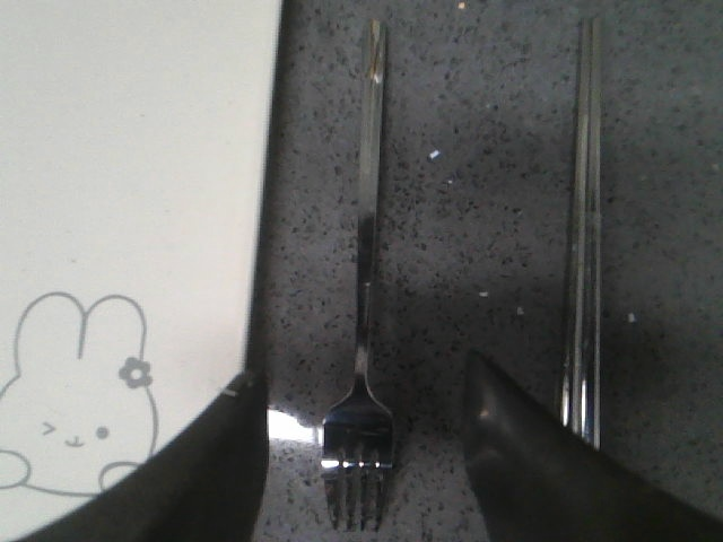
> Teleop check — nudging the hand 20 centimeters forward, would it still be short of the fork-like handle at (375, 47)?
no
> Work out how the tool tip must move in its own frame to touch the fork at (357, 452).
0.4 centimeters left, 6.0 centimeters down, 6.0 centimeters forward
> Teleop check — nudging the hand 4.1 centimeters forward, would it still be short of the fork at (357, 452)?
yes
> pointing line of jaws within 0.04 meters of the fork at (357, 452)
no
